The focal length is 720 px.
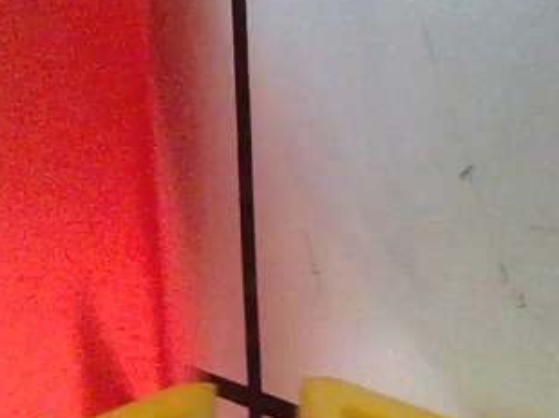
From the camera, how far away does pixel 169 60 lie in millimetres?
140

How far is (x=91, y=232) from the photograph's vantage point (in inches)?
5.53

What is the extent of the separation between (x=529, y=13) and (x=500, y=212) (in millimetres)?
24

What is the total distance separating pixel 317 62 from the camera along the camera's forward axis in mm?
111

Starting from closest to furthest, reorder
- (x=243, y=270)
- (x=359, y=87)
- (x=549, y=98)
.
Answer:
1. (x=549, y=98)
2. (x=359, y=87)
3. (x=243, y=270)

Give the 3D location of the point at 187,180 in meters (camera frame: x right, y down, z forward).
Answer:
(-0.018, -0.006, 0.139)

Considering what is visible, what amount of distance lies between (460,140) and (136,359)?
0.266 ft

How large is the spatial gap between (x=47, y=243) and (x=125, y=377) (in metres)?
0.03

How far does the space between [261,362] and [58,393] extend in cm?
4.4

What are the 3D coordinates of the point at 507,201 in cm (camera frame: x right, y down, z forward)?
(2.8, -0.1, 9.0)

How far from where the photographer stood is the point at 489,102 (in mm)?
90

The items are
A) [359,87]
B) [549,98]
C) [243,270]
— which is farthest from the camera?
[243,270]

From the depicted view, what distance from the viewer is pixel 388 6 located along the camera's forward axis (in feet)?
0.33

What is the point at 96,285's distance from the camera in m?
0.14

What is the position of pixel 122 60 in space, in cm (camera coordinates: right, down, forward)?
(-3.2, -3.0, 14.0)

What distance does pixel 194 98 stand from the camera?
135 mm

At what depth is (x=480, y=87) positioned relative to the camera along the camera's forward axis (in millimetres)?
91

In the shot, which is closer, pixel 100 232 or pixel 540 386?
pixel 540 386

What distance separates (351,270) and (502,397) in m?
0.03

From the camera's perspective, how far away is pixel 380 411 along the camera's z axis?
0.269 ft

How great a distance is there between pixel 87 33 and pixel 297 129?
51mm
